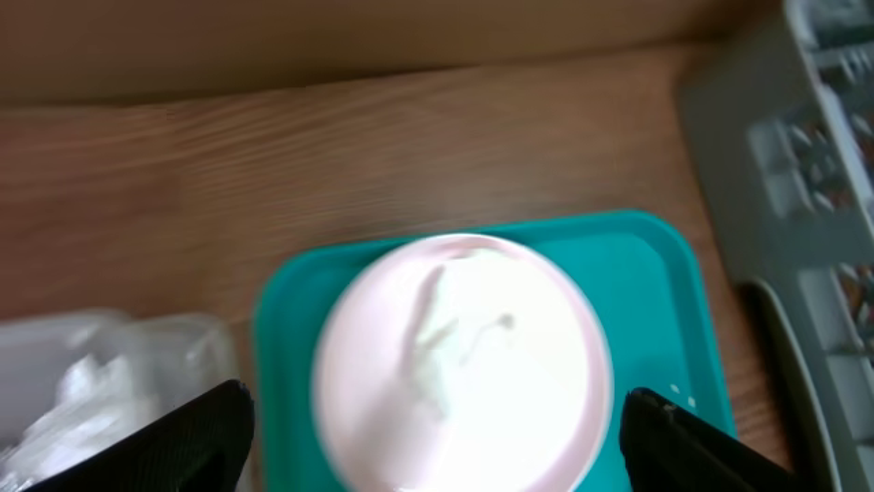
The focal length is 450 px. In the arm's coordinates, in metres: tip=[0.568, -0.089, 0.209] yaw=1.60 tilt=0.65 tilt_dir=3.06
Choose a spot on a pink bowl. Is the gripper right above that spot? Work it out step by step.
Pink bowl: pixel (365, 335)
Going straight down, the gripper lands at: (409, 356)
Error right in the picture ≈ -0.030 m
Error up in the picture ≈ 0.013 m
Picture right, in the arm's axes = (cos(yaw), sin(yaw)) = (cos(1.60), sin(1.60)) = (-0.029, 1.000)
Picture up, in the arm's axes = (-sin(yaw), cos(yaw)) = (-1.000, -0.029)
Move = error right * picture right + error up * picture up = -0.030 * (-0.029, 1.000) + 0.013 * (-1.000, -0.029) = (-0.012, -0.030) m
Goal = tip + move = (0.568, -0.089) + (-0.012, -0.030) = (0.556, -0.119) m
Distance to move = sqrt((-0.012)^2 + (-0.030)^2) = 0.032 m
Lined up (within 0.02 m)? 0.032 >= 0.02, so no
